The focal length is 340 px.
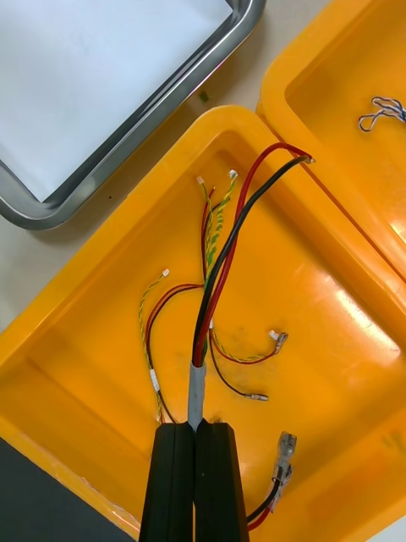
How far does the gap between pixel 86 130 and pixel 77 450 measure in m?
0.27

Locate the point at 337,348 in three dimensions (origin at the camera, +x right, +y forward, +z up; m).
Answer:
(0.132, 0.311, -0.073)

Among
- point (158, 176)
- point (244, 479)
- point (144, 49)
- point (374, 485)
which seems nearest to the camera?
point (158, 176)

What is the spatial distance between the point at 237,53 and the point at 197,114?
0.176ft

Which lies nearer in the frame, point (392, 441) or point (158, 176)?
point (158, 176)

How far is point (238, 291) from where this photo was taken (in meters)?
0.30

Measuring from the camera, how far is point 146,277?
29.7 cm

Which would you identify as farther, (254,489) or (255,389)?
(254,489)

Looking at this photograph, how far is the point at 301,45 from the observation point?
194 millimetres

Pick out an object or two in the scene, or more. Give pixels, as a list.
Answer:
- loose cables (205, 307)

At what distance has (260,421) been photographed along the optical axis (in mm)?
332

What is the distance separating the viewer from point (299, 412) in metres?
0.33

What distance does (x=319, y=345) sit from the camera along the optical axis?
31.1cm

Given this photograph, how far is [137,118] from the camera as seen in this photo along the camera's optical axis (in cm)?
26.4

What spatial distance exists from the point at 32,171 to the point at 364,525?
1.342ft

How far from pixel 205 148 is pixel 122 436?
288 mm

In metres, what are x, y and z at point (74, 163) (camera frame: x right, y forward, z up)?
(-0.100, 0.274, 0.088)

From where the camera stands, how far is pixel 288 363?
315mm
